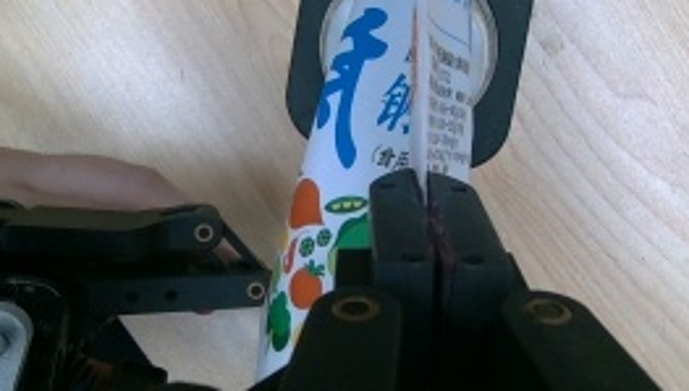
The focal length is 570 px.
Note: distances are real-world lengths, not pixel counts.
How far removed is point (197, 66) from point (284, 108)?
4.5cm

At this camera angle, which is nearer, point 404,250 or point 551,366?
point 551,366

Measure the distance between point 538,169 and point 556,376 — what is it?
0.215m

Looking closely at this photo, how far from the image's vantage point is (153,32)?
0.268 metres

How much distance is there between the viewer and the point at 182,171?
0.272 metres

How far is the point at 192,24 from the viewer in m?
0.266

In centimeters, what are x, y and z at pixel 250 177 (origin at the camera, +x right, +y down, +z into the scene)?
(-4.4, -0.9, 27.0)

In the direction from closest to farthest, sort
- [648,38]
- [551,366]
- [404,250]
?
[551,366], [404,250], [648,38]

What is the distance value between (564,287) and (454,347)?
0.674ft

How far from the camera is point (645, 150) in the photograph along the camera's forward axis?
10.12 inches

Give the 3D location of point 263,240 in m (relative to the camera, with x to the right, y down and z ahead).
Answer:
(-0.038, 0.021, 0.272)

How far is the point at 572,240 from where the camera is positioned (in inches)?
10.33

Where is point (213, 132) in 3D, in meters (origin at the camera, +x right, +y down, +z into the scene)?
(-0.061, -0.030, 0.270)

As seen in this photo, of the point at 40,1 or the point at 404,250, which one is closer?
the point at 404,250

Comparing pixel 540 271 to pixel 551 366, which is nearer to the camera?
pixel 551 366

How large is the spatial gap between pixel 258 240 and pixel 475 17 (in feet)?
0.480

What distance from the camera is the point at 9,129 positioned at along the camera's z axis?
0.276 metres

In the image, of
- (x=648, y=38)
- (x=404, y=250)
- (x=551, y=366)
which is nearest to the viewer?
(x=551, y=366)

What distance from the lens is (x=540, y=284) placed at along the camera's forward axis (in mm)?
264

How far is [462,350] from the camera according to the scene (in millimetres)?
80

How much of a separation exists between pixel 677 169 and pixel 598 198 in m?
0.039

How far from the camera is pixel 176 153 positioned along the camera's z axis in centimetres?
27.1

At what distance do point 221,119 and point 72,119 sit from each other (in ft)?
0.236
